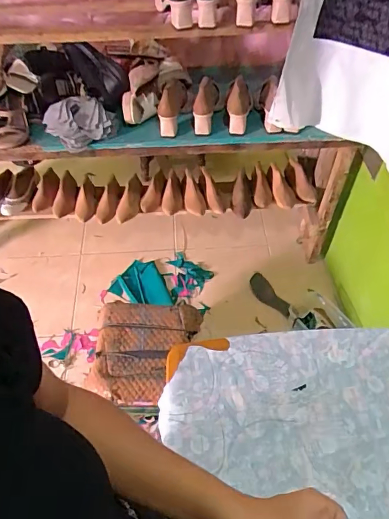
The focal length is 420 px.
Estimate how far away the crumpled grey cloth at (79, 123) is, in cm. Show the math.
Edge pixels: (46, 133), (101, 102)
Actual size ≈ 18.2 cm
Size in pixels = √((101 − 46)² + (133 − 102)²) = 63 px
Distance from the camera = focal length × actual size ÷ size in pixels = 420 × 18.2 ÷ 63 = 121.3 cm
